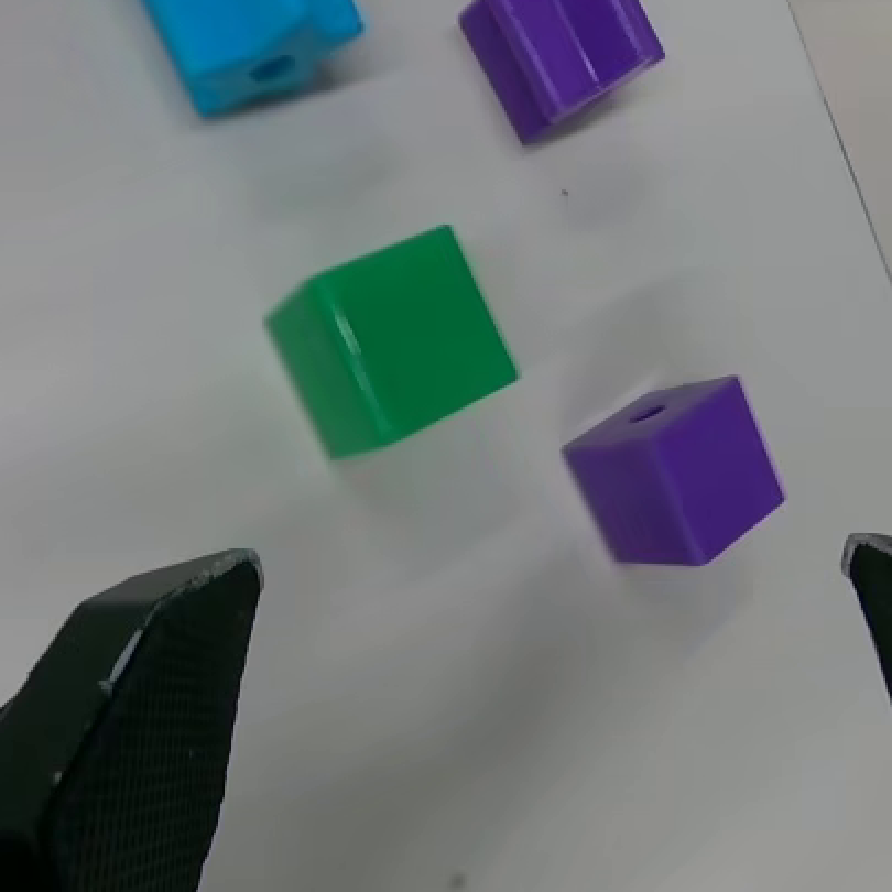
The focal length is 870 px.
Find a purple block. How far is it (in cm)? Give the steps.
Position in the image: (675, 470)
Opposite edges: (593, 519), (760, 438)
Apparent size = √((760 - 593)² + (519 - 438)²) = 186 px
Actual size ≈ 3.7 cm
Depth = focal length × actual size / apparent size = 870 × 3.7 / 186 = 17.3 cm
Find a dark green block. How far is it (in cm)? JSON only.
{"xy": [397, 340], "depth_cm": 13.8}
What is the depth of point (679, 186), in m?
0.203
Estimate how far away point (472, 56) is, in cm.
17.8
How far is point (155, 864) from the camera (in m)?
0.071
